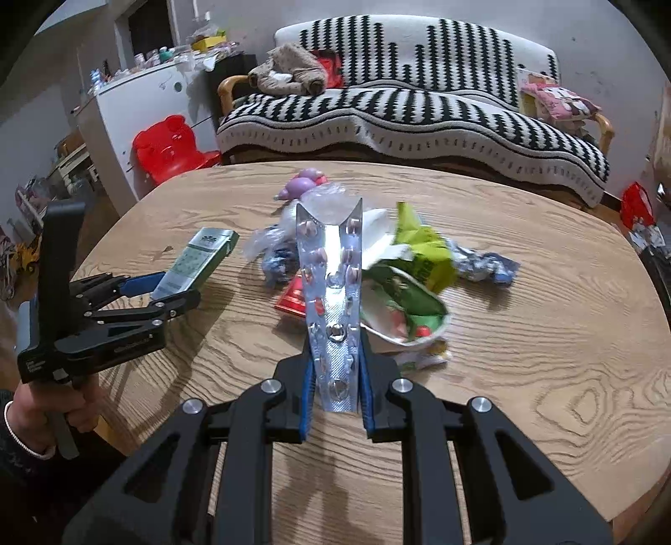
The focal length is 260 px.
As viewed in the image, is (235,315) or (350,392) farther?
(235,315)

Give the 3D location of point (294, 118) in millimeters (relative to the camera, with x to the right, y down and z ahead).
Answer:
(-159, -580, 825)

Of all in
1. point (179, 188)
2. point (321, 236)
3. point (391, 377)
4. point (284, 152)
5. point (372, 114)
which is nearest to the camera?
point (391, 377)

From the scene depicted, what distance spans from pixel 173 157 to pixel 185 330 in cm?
122.9

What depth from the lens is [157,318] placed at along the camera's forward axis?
15.7 cm

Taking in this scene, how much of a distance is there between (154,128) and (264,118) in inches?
25.28

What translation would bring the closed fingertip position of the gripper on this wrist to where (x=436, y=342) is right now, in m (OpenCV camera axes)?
(0.082, 0.020, 0.067)

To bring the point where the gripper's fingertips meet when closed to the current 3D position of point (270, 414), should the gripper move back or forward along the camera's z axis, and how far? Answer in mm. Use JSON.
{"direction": "back", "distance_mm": 59}

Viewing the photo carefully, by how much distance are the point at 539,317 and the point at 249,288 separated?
0.326 meters

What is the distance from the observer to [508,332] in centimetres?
20.9

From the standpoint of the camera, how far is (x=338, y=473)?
0.489 ft

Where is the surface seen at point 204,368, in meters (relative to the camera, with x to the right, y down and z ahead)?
(-0.128, 0.092, 0.214)

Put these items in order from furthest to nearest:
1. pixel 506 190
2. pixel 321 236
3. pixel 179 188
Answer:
pixel 179 188
pixel 506 190
pixel 321 236

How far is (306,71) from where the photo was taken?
894 mm

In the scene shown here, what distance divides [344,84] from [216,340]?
1.348m

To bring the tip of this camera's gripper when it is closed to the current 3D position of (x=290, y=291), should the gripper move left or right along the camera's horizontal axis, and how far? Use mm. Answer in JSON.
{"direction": "left", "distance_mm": 44}

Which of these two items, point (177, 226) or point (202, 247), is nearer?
point (202, 247)

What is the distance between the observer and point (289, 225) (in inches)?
10.12

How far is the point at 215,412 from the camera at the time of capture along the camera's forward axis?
0.231 ft

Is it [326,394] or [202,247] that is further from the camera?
[202,247]

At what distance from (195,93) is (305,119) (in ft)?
3.247

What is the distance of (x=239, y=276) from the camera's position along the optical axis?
0.291m

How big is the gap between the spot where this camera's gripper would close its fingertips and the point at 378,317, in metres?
0.063

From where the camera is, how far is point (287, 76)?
3.135ft

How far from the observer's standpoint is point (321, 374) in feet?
0.354

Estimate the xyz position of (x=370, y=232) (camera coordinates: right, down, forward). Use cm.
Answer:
(3.1, -3.8, 23.2)

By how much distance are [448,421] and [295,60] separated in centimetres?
140.5
